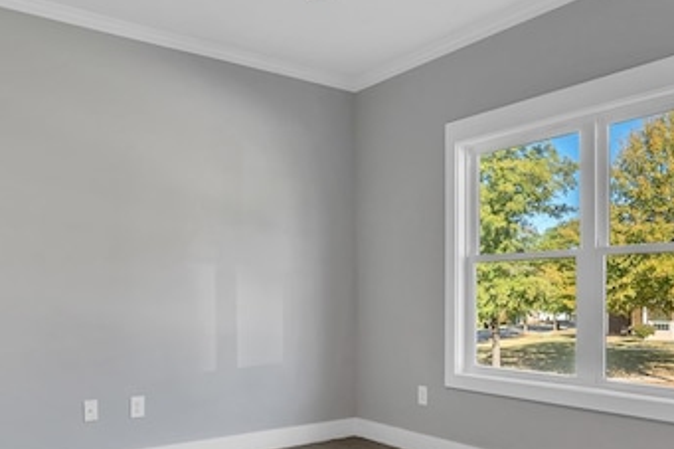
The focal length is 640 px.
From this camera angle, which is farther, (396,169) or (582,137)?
(396,169)

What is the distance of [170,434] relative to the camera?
12.5 ft

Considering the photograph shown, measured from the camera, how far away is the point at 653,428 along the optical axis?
2836mm

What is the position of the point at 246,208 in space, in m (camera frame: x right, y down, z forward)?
(-0.59, -0.09, 4.27)

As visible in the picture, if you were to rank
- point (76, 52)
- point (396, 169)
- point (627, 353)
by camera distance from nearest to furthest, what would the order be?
point (627, 353), point (76, 52), point (396, 169)

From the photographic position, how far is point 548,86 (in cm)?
348

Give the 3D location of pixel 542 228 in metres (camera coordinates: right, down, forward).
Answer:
(1.16, 0.03, 3.60)

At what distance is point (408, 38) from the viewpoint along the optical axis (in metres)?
4.08

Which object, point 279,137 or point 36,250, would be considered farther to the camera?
point 279,137

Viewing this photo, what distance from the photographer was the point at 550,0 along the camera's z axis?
3.46 metres

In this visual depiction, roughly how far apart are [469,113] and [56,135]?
2353 millimetres

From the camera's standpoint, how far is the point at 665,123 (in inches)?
121

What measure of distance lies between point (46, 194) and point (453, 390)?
259 centimetres

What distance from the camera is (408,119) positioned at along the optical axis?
14.5 ft

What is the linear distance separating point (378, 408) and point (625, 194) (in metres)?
2.24

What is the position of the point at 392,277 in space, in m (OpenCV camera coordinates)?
(0.39, 0.38, 4.43)

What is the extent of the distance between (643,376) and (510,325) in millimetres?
867

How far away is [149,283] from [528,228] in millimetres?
2245

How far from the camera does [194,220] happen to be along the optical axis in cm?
404

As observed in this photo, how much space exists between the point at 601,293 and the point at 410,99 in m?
1.88

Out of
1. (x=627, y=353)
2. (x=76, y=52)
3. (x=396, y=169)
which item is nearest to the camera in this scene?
(x=627, y=353)

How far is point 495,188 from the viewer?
395 cm

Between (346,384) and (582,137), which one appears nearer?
(582,137)
